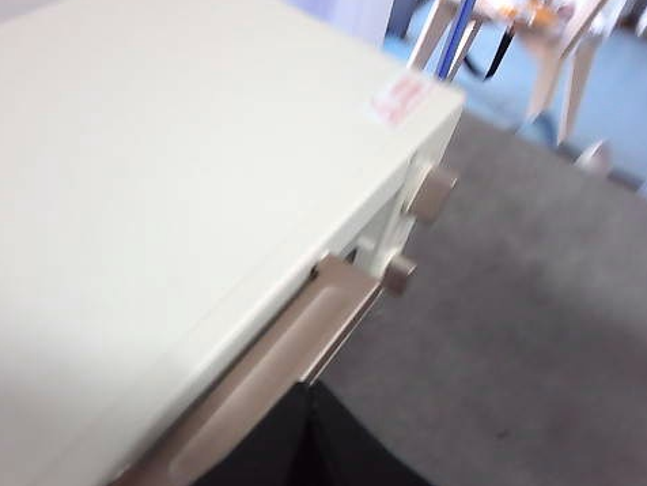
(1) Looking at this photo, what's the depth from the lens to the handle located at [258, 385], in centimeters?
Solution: approx. 22.1 centimeters
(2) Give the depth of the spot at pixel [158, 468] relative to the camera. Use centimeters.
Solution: approx. 19.3 centimeters
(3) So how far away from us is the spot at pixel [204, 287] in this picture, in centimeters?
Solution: approx. 23.0 centimeters
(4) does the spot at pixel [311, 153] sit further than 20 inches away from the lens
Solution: no
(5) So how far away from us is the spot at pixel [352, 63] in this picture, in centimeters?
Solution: approx. 36.7 centimeters
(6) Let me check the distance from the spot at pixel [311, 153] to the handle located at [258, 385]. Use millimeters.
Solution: approx. 124 millimeters
